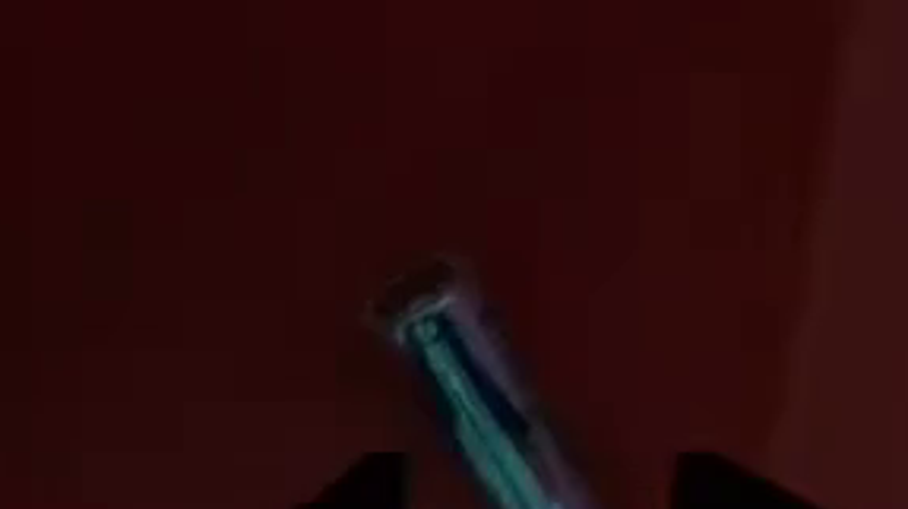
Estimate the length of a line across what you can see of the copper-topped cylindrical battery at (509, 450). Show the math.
Physical span ≈ 1.1 cm
Opposite edges: (470, 473), (550, 428)
Apparent span = √((550 − 470)² + (473 − 428)²) = 92 px
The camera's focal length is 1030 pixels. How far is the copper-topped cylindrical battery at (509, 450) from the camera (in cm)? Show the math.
Distance from the camera = focal length × physical span / apparent span = 1030 × 1.1 / 92 = 12.3 cm
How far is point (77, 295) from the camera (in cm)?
11.6
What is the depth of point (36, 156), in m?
0.110
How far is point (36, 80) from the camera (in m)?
0.107
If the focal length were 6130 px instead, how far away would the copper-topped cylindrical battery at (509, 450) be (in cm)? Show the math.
Distance from the camera = focal length × physical span / apparent span = 6130 × 1.1 / 92 = 73.3 cm
